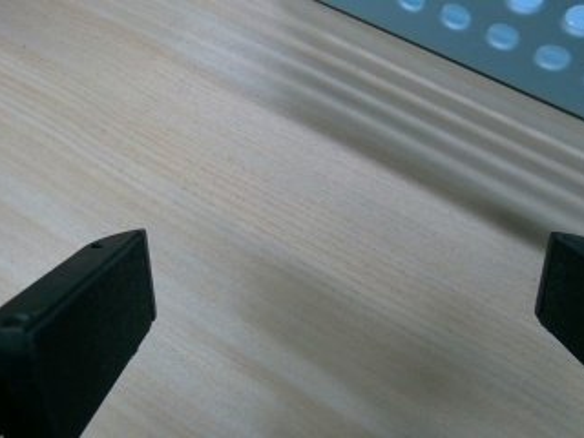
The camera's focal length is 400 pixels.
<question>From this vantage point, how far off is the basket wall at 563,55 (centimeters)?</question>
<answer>10.7 centimeters</answer>
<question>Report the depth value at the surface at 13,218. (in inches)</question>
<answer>5.8 inches</answer>
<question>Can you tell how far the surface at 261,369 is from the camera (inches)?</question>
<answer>4.9 inches</answer>
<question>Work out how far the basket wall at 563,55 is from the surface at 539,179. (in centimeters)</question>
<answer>3.8 centimeters</answer>
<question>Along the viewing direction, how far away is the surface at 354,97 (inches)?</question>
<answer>5.5 inches</answer>
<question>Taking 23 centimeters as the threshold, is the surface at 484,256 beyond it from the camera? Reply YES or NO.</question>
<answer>NO</answer>
